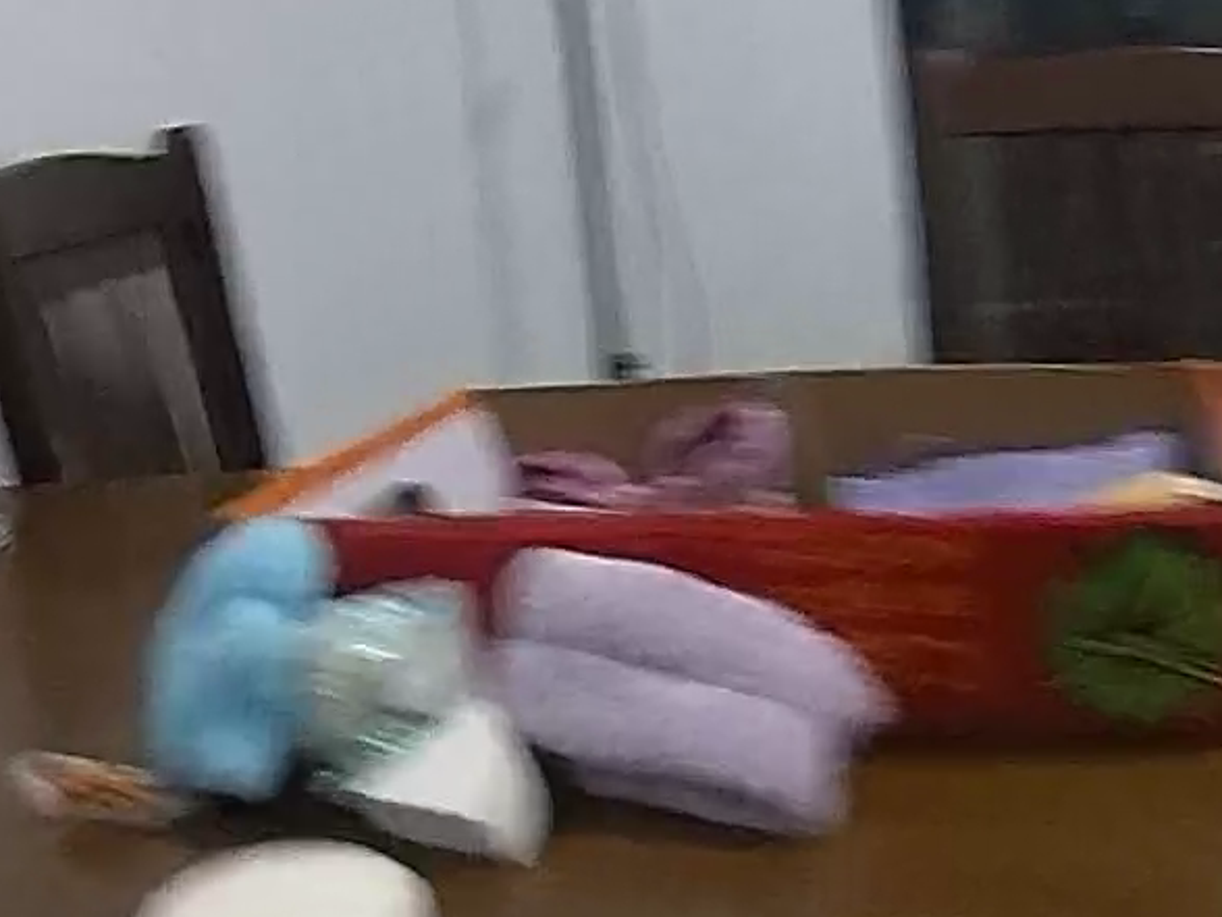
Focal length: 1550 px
Pulling the light blue plush to centre it in the picture: is the trailing edge its left or right side?
Answer:
left
If the light blue plush were pushed sideways toward the image's middle, would it go left or right?
Answer:
right
A puck slides from the red cardboard box at pixel column 1094, row 620 horizontally toward the left border of the image. Will it go over the image's central vertical line?
Answer:
yes
